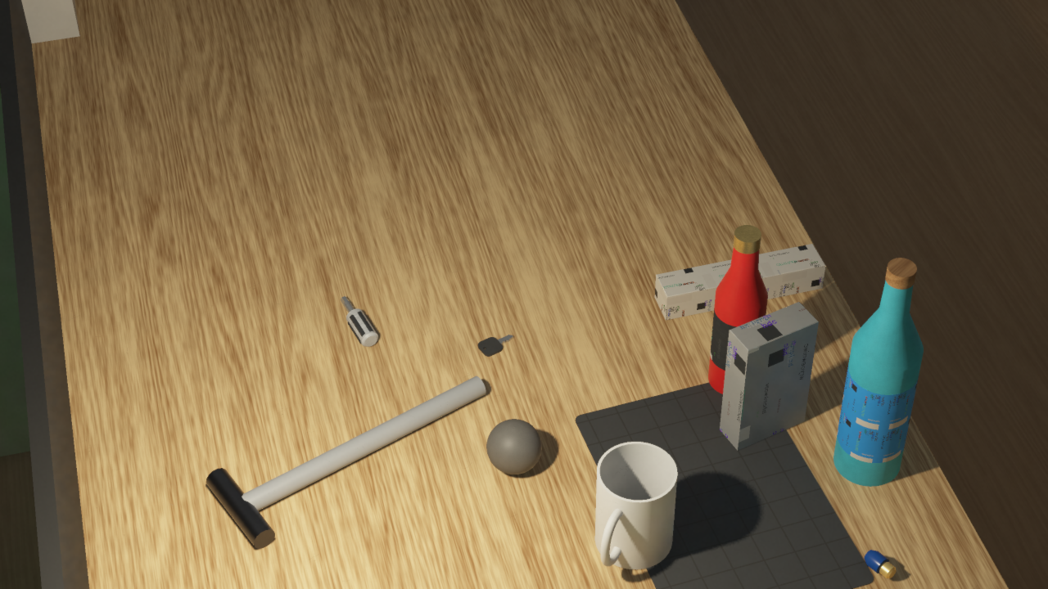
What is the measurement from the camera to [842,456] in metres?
2.049

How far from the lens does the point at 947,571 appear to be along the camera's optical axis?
196.6 centimetres

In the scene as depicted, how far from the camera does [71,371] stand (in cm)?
219.7

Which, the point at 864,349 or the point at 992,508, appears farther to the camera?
the point at 992,508

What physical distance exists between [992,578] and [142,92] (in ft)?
4.505

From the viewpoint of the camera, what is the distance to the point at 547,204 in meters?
2.418

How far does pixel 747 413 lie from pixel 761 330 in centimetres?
10.9

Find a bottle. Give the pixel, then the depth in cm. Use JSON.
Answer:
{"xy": [736, 298], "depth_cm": 205.7}

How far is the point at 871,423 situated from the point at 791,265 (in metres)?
0.335

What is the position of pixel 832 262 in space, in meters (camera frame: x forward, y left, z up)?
(3.606, -0.612, 0.064)

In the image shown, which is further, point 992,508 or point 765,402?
point 992,508

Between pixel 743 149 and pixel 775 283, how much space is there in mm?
301

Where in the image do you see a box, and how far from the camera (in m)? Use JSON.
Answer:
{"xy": [704, 281], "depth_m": 2.246}

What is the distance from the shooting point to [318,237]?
2372mm

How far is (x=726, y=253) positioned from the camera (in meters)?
2.344

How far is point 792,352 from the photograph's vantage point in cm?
202.6

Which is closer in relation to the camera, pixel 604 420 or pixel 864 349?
pixel 864 349

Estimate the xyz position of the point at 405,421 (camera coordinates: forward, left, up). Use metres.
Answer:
(2.100, 0.137, -0.147)

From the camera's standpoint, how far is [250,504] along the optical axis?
2.011m
